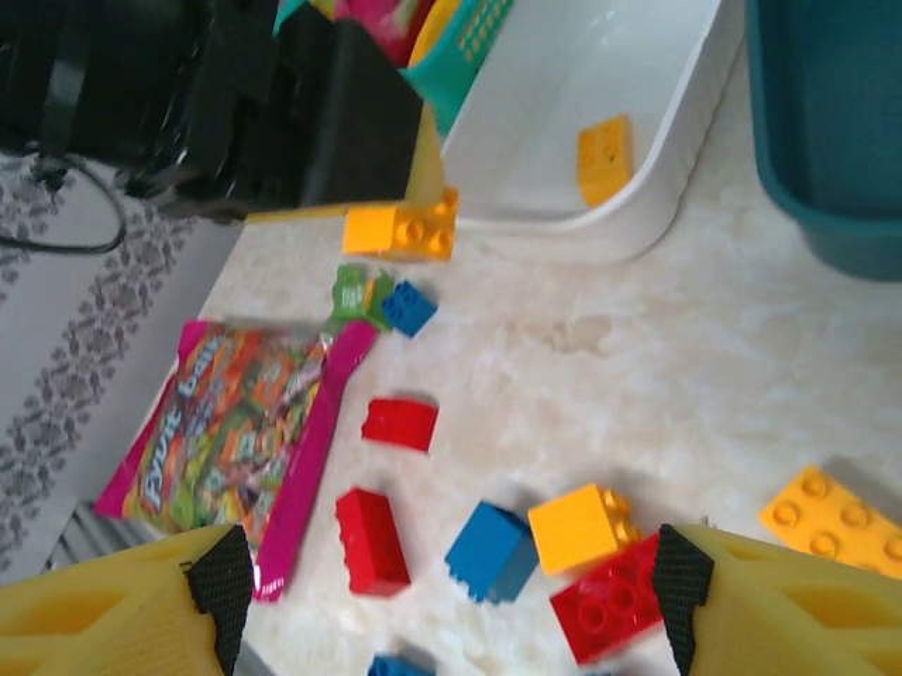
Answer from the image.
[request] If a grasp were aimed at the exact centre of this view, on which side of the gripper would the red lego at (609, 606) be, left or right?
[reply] right
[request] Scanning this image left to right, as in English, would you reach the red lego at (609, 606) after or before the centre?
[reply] after
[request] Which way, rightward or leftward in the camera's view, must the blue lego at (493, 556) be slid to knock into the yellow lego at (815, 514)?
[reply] rightward
